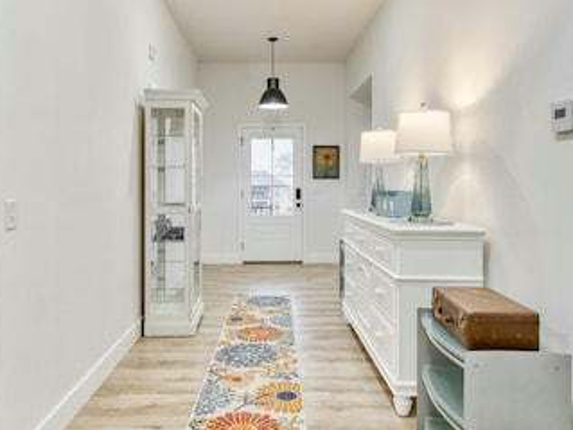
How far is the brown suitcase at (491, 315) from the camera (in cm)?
173.1
